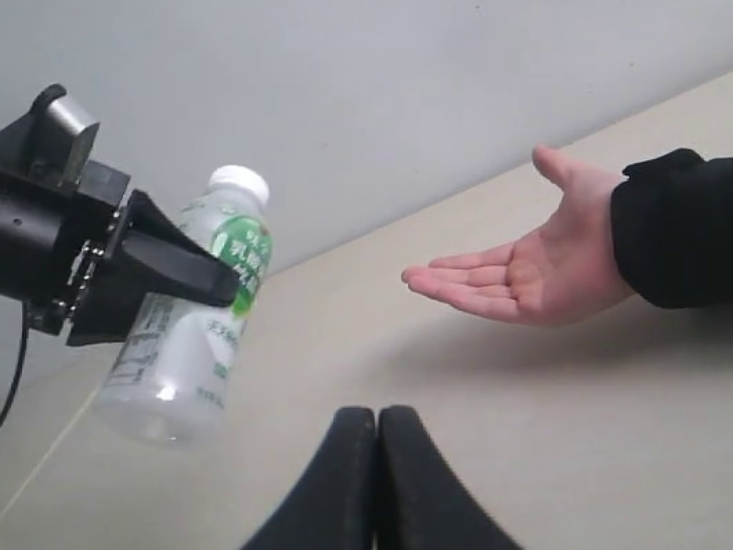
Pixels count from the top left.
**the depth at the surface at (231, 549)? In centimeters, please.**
53

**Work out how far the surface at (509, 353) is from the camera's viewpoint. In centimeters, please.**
50

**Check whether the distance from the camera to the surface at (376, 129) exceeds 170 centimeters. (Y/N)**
N

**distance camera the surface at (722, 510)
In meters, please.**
0.32

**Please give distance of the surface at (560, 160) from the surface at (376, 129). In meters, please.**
0.35

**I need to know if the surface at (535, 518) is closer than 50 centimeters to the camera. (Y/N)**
Y

